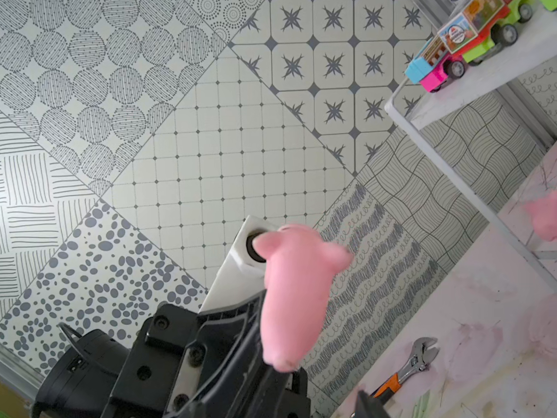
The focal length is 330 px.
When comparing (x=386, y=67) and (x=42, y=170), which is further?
(x=386, y=67)

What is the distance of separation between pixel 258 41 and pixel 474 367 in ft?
2.031

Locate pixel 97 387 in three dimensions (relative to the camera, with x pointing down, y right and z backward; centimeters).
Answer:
(10.7, -11.6, -20.4)

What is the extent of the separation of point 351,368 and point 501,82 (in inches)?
24.10

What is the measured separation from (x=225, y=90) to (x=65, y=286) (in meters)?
0.453

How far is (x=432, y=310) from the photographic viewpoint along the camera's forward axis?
61.0 cm

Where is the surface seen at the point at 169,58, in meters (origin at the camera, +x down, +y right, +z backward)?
(-0.252, -0.197, -0.607)

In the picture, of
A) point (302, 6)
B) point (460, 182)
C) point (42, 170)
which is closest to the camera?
point (460, 182)

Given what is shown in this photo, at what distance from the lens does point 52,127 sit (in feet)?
1.925

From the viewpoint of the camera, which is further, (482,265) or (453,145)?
(453,145)

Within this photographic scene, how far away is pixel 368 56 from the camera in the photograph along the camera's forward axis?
2.163ft

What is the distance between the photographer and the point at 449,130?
2.257 feet

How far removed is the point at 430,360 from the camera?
53.4 cm

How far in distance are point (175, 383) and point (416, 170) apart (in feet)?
2.110

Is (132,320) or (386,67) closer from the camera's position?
(132,320)

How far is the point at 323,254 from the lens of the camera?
103 millimetres

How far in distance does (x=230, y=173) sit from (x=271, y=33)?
25.4 cm

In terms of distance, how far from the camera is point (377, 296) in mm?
683

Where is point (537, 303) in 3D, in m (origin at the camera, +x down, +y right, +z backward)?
(0.125, 0.365, -0.458)

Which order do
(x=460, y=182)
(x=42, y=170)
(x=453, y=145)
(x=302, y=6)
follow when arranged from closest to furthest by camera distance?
(x=460, y=182), (x=42, y=170), (x=302, y=6), (x=453, y=145)

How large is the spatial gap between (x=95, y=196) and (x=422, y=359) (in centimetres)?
63.3

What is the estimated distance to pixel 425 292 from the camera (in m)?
0.699

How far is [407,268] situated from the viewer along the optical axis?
27.11 inches
